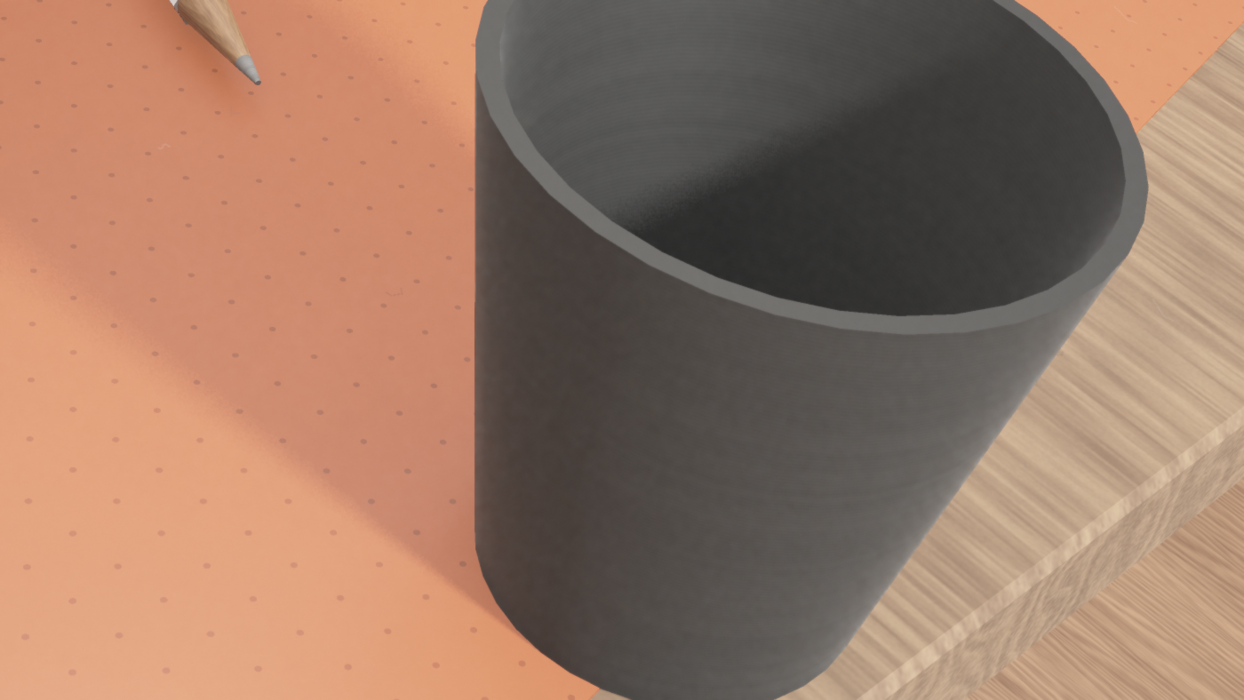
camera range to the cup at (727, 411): 25.3 centimetres
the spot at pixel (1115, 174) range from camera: 27.5 centimetres
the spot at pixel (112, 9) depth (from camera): 40.0 centimetres
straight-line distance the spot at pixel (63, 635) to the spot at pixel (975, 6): 15.3 centimetres
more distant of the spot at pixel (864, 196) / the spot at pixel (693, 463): The spot at pixel (864, 196)
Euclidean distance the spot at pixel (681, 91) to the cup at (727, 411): 7.4 centimetres
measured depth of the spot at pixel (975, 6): 29.8 centimetres
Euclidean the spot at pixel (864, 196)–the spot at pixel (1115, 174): 5.2 centimetres
